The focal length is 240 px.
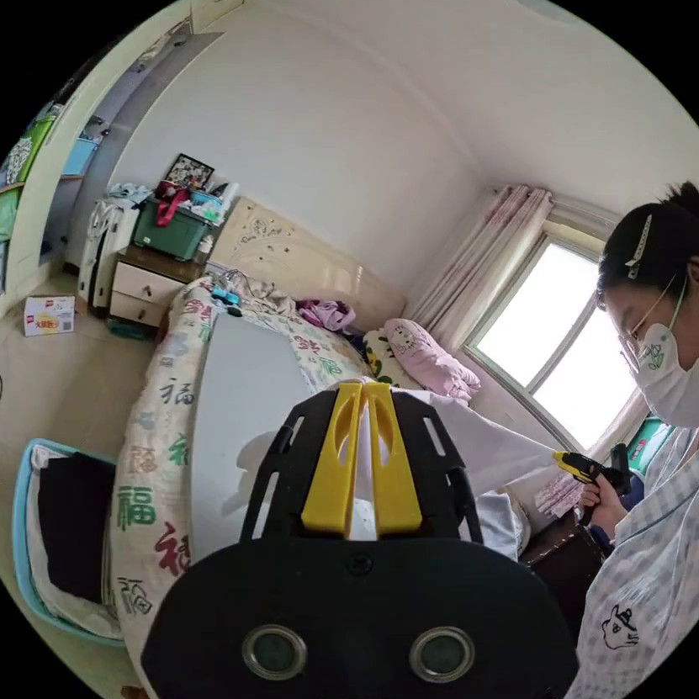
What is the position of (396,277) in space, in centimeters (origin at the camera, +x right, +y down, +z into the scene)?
(43.4, -68.6, 215.4)

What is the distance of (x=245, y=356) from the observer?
0.81 m

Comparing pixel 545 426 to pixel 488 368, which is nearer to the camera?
pixel 545 426

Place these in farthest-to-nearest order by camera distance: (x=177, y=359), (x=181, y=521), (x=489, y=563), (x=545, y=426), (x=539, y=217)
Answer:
(x=539, y=217) > (x=545, y=426) > (x=177, y=359) > (x=181, y=521) > (x=489, y=563)

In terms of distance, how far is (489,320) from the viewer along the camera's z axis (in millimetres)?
1753

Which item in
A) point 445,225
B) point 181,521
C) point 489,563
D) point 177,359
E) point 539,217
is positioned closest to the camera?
point 489,563

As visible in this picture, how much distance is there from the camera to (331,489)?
65 millimetres

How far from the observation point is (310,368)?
3.480 feet

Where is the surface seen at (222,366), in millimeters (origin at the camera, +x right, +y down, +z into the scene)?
(-406, 45, 695)

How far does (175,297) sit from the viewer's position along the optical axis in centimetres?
97.8

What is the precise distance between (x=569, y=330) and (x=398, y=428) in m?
1.93

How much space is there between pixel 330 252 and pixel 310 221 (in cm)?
28.3

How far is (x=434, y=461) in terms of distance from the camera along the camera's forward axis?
0.235ft

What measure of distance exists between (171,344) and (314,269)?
1.25 meters

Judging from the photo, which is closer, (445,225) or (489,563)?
(489,563)

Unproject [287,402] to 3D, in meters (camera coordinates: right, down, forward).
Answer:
(-0.201, 0.166, 0.732)

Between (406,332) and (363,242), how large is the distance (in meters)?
0.88

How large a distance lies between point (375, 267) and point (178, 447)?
1947 millimetres

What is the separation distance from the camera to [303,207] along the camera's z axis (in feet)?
4.92

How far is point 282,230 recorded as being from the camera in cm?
149.5

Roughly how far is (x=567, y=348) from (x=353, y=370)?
4.940 ft

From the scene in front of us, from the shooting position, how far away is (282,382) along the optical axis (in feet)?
2.66
